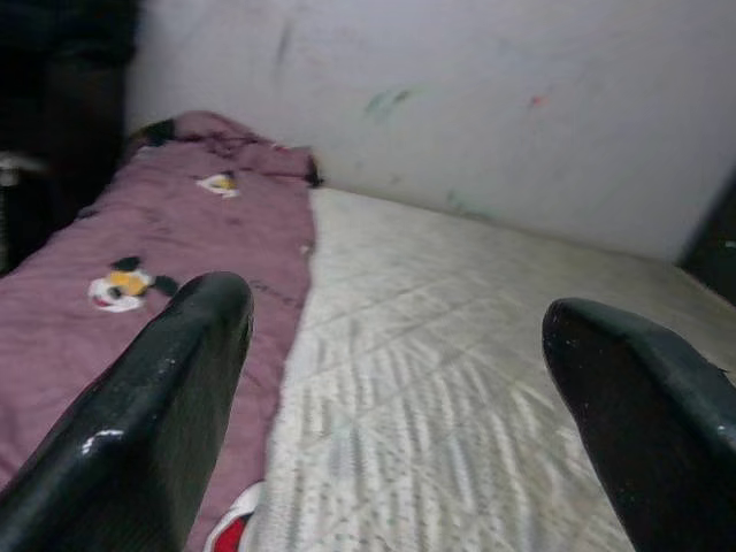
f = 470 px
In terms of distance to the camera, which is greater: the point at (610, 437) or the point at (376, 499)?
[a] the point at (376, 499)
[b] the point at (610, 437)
a
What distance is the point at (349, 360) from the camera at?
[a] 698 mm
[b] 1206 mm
a
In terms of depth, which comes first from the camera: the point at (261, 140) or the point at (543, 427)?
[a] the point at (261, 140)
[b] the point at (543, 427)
b
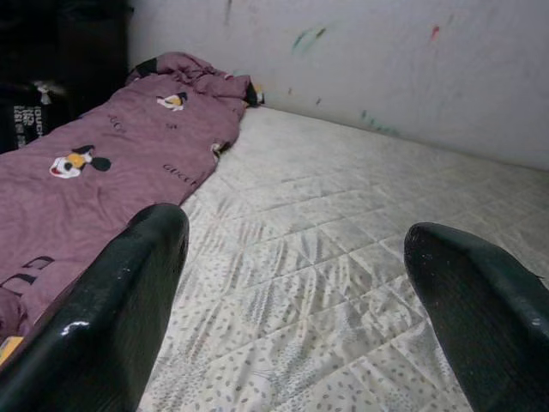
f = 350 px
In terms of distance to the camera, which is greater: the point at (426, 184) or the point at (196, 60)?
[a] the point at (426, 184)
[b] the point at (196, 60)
b
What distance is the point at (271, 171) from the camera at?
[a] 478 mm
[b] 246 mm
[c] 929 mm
c
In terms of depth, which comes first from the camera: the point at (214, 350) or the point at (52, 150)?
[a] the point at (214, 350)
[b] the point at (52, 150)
a
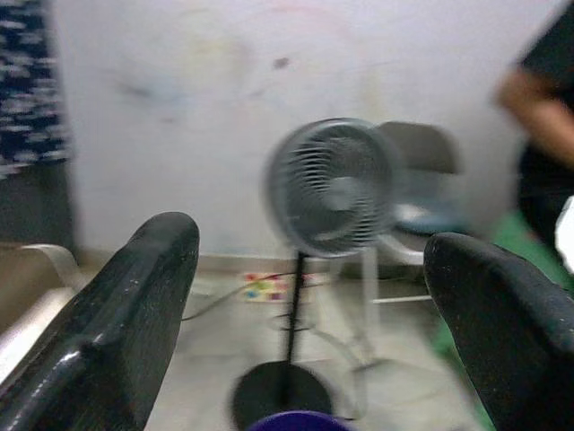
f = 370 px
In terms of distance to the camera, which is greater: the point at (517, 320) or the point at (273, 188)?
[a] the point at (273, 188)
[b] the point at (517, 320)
a
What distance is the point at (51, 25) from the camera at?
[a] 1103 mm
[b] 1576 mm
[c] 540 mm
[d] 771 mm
a
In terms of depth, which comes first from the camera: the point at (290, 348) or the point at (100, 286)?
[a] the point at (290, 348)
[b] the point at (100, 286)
b
